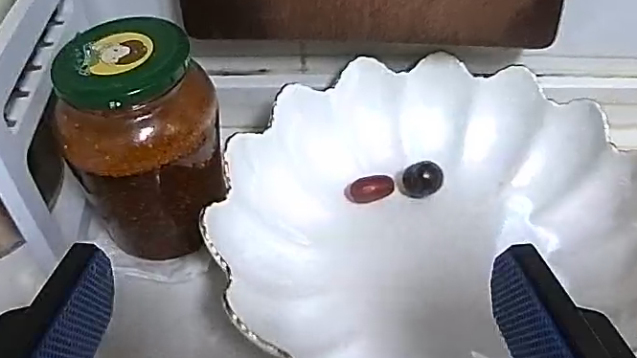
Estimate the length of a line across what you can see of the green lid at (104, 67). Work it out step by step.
True size ≈ 8.1 cm
Opposite edges: (53, 81), (190, 44)
Size in pixels = √((190 - 53)² + (81 - 44)²) = 142 px
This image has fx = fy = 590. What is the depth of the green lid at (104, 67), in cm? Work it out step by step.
Depth = focal length · true size / size in pixels = 590 · 8.1 / 142 = 33.7 cm
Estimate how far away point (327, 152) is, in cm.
41.8
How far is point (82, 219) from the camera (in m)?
0.394
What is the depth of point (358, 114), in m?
0.432
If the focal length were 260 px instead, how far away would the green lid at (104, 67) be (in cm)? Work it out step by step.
Depth = focal length · true size / size in pixels = 260 · 8.1 / 142 = 14.8 cm
